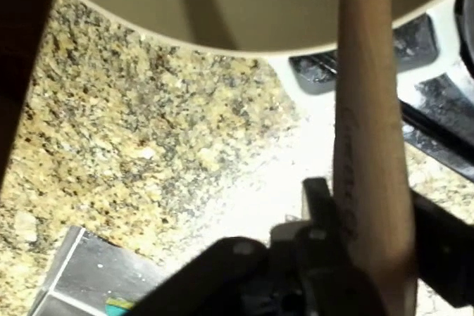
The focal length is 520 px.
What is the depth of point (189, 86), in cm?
46.5
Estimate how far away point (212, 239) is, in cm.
60.9
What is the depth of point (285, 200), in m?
0.54
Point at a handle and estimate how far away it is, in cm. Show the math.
Pixel: (370, 153)
Edges: (335, 122), (400, 117)
Span in the image = sqrt((400 - 335)**2 + (122 - 117)**2) = 65 px
Actual span ~ 1.8 cm
Distance from the camera = focal length * actual span / span in the image = 520 * 1.8 / 65 = 14.4 cm
